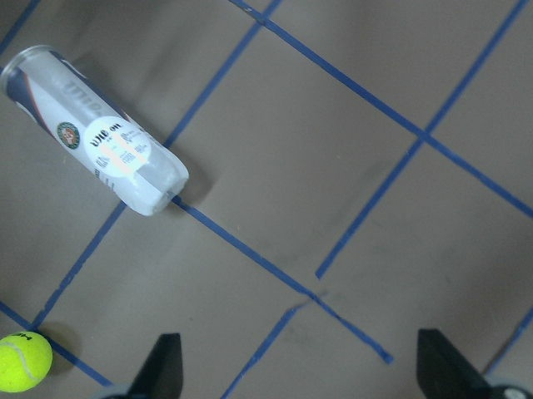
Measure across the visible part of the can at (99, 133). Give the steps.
Physical size ≈ 21.6 cm
Endpoints: (14, 56), (171, 198)
Size in pixels = √((171 - 14)² + (198 - 56)²) = 212 px
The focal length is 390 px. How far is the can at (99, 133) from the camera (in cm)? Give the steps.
Depth = focal length · physical size / size in pixels = 390 · 21.6 / 212 = 39.7 cm
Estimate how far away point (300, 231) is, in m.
0.467
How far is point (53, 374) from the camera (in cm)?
47.6
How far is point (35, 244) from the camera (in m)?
0.473
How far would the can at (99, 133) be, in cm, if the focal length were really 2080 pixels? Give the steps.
Depth = focal length · physical size / size in pixels = 2080 · 21.6 / 212 = 211.9 cm
